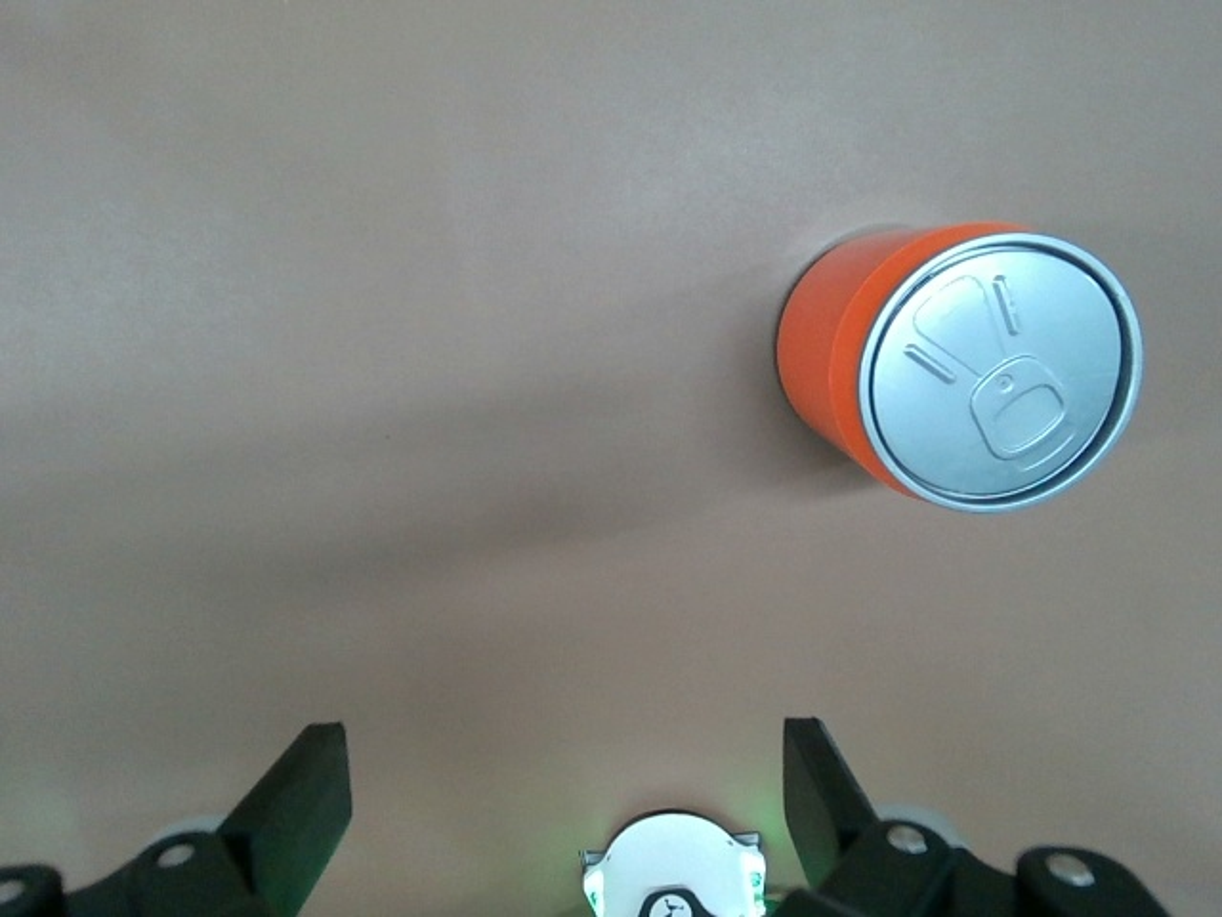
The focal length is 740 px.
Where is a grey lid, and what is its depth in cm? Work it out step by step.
Position in the image: (1003, 354)
Edges: (872, 436), (1131, 306)
Span in pixels = √((1131 − 872)² + (436 − 306)²) = 290 px
Actual span ≈ 16.3 cm
Distance = focal length × actual span / span in pixels = 740 × 16.3 / 290 = 41.6 cm
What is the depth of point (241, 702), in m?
0.724
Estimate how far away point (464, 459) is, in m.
0.654
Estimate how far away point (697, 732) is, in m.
0.725
